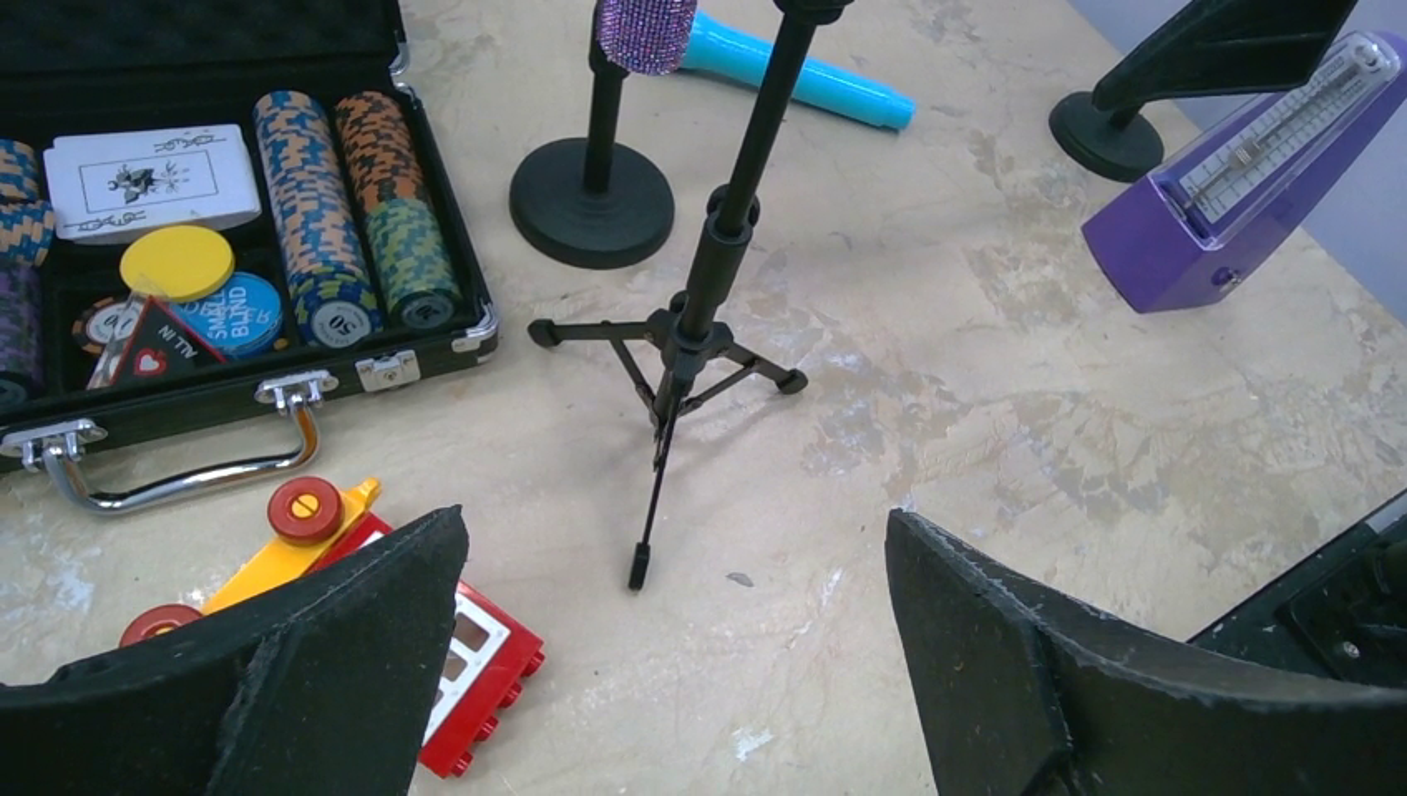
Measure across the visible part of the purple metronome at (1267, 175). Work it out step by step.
Actual span ≈ 9.4 cm
Opposite edges: (1226, 118), (1301, 222)
Span in the image = √((1301 − 1226)² + (222 − 118)²) = 128 px
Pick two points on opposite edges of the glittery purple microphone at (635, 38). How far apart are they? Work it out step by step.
Actual span ≈ 3.6 cm
Opposite edges: (599, 38), (689, 38)
Span in the image = 689 − 599 = 90 px
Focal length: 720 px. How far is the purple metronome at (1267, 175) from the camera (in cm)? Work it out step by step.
Depth = focal length × actual span / span in the image = 720 × 9.4 / 128 = 52.9 cm
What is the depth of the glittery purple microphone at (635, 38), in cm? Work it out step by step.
Depth = focal length × actual span / span in the image = 720 × 3.6 / 90 = 28.8 cm
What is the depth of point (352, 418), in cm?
37.4
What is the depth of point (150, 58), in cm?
40.7
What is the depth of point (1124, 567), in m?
0.434
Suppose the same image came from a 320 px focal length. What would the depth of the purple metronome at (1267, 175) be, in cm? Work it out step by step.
Depth = focal length × actual span / span in the image = 320 × 9.4 / 128 = 23.5 cm
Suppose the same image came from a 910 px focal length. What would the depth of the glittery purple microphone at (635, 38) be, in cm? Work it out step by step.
Depth = focal length × actual span / span in the image = 910 × 3.6 / 90 = 36.4 cm
